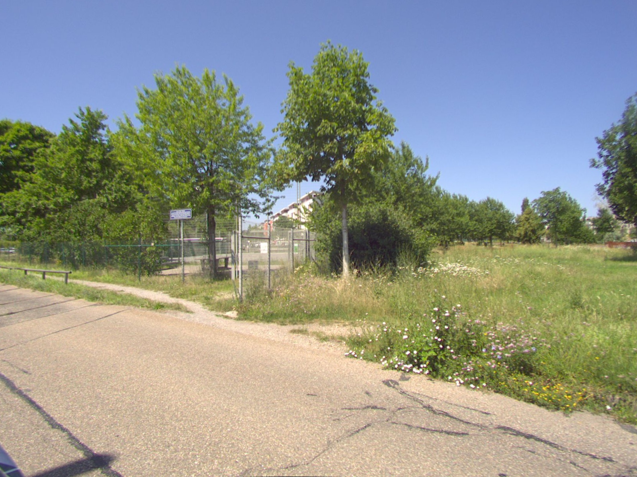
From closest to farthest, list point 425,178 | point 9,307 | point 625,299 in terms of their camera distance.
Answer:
point 625,299
point 9,307
point 425,178

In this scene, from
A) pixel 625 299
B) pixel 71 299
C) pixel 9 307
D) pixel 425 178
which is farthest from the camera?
pixel 425 178

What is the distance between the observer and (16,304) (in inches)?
391

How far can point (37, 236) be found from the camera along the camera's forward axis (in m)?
32.8

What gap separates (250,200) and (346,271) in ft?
25.6

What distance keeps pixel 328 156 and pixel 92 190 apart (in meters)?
25.4

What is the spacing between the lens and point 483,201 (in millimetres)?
76808

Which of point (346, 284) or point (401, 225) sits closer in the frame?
point (346, 284)

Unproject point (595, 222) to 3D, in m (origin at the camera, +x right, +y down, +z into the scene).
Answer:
(53.55, -2.97, 80.22)

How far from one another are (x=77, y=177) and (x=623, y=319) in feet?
106

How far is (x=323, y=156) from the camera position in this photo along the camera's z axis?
10.8 m

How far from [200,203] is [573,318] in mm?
13047

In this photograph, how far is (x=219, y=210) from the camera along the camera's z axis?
60.0ft

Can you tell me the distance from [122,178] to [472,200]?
57861mm

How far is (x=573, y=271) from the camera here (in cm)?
1509

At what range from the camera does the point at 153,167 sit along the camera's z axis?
15.2 meters

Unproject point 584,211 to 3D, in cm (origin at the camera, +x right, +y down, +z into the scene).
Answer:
(3039, -306, 4735)

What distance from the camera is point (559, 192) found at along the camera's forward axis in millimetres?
48900

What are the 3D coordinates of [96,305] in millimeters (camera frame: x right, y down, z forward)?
(-5625, 1658, 9763)

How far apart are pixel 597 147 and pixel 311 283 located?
23217 millimetres

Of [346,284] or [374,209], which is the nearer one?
[346,284]

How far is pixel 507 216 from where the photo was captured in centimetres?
7308
